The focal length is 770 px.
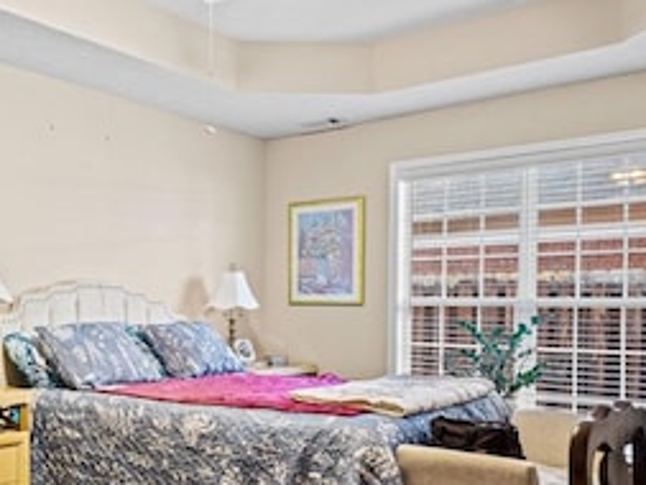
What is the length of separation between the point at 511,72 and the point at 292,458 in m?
2.70

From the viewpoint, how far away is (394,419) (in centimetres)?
305

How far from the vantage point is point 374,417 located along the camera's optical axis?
304 cm

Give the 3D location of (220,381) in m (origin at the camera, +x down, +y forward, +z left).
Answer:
(0.77, 4.15, 0.57)

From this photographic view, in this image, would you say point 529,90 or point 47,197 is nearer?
point 47,197

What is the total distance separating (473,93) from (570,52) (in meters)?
0.72

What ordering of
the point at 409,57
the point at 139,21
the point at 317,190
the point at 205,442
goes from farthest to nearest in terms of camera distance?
the point at 317,190 > the point at 409,57 > the point at 139,21 > the point at 205,442

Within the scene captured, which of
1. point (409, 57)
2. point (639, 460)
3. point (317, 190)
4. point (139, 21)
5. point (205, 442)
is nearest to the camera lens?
point (639, 460)

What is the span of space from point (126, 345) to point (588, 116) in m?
2.95

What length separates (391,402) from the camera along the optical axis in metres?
3.13

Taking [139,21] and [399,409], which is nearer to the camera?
[399,409]

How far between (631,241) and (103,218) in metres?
3.07

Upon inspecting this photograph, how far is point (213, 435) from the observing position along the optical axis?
121 inches

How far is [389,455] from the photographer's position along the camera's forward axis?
2760 millimetres

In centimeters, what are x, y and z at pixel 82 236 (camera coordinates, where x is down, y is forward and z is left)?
(-4, 447, 144)

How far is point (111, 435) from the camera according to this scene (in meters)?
3.34

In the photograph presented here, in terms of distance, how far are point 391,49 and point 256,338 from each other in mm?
2324

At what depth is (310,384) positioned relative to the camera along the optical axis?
13.6ft

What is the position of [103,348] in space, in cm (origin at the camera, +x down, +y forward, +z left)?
(57, 400, 119)

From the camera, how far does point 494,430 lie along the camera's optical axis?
9.89 feet

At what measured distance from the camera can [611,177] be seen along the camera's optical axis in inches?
195

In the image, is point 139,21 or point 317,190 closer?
point 139,21

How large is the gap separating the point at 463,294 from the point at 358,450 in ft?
9.04
